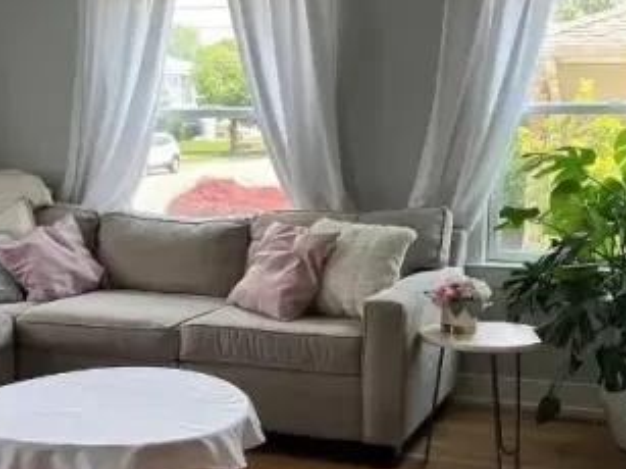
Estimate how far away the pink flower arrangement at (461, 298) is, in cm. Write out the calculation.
Edge pixels: (434, 287), (490, 302)
Actual size ≈ 20.2 cm
Size in the image = √((490 - 434)² + (302 - 287)²) = 58 px
Focal length ≈ 1050 px
Depth = focal length × actual size / size in the image = 1050 × 20.2 / 58 = 365.7 cm
